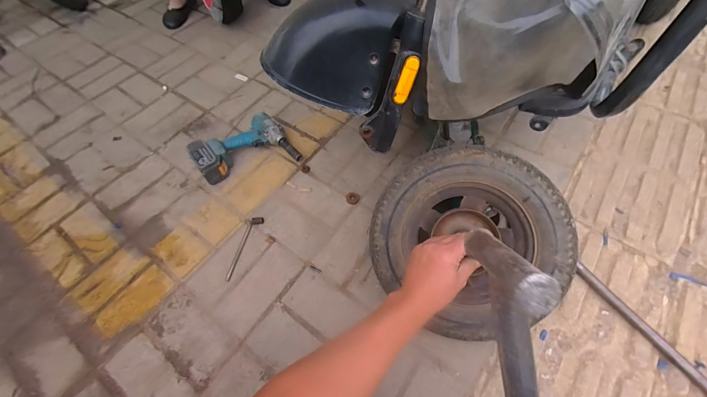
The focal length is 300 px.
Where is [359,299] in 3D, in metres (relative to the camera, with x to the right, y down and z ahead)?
(0.014, 0.211, 0.623)

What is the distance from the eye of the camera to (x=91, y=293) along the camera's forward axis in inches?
26.01

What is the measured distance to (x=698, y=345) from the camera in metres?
0.549

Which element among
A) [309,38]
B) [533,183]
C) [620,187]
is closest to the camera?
[309,38]

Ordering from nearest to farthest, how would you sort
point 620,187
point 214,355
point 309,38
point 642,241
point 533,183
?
point 309,38, point 533,183, point 214,355, point 642,241, point 620,187

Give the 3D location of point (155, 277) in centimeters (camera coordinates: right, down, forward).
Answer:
(-44.8, 17.9, 67.6)

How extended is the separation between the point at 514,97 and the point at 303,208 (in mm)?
501

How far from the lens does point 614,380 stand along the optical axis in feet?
1.736

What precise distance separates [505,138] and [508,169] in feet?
1.213

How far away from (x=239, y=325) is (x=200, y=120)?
0.647 m

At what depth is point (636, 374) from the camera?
0.532 metres

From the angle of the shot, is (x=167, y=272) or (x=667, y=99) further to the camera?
(x=667, y=99)

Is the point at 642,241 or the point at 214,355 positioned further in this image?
the point at 642,241

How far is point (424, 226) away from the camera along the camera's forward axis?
22.55 inches

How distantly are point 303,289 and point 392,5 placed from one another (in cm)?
54.3

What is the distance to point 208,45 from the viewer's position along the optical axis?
1137 mm

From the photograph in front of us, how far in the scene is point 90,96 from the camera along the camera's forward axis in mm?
1063

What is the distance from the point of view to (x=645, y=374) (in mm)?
532

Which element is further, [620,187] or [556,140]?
[556,140]

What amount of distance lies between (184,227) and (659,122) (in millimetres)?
1292

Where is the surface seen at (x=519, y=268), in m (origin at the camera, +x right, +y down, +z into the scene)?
(0.109, 0.046, 0.197)

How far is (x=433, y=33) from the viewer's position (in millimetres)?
405

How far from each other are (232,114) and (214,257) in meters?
0.471
